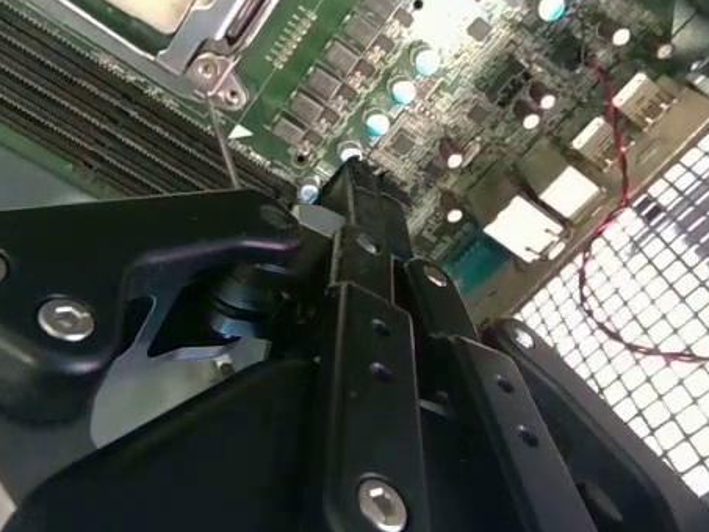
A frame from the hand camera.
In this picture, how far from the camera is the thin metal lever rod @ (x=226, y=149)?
Approximately 0.212 m.
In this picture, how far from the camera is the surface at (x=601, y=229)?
Approximately 0.201 m.
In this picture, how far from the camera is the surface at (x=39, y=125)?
Approximately 0.208 m.
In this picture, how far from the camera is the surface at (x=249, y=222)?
Approximately 0.104 m.
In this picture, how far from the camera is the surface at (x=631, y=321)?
Approximately 0.175 m.
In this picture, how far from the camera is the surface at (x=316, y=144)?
Approximately 0.219 m.
